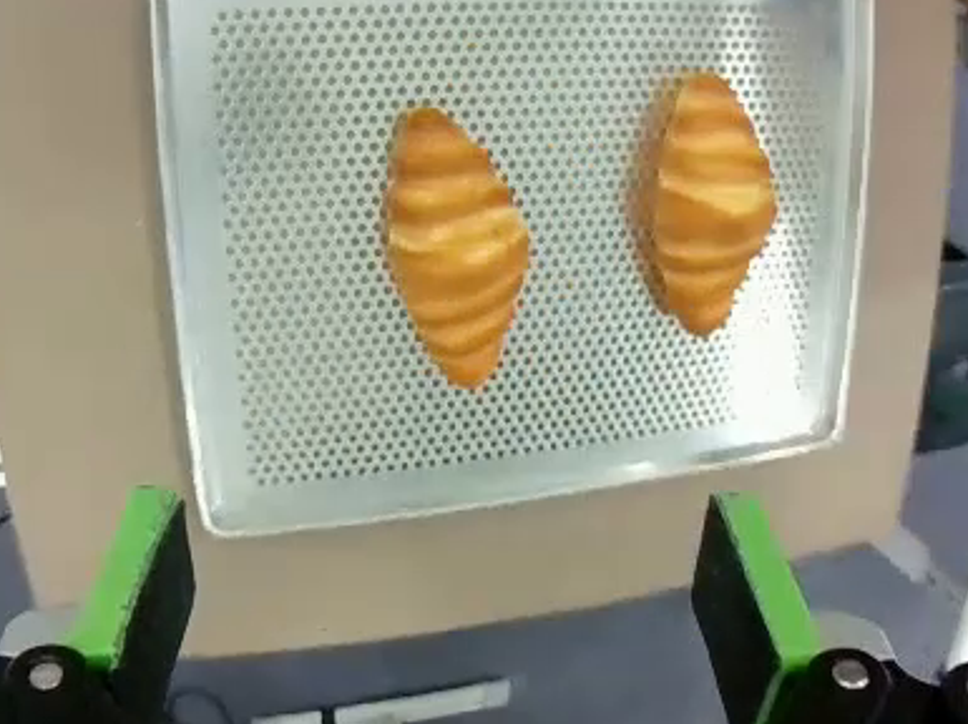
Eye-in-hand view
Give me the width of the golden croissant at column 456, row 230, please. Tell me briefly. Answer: 6.9 cm, roughly.
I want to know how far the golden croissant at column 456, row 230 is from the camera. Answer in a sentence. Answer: The depth is 43.4 cm.
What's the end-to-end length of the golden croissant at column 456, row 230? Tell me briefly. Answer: Maybe 12.8 cm.
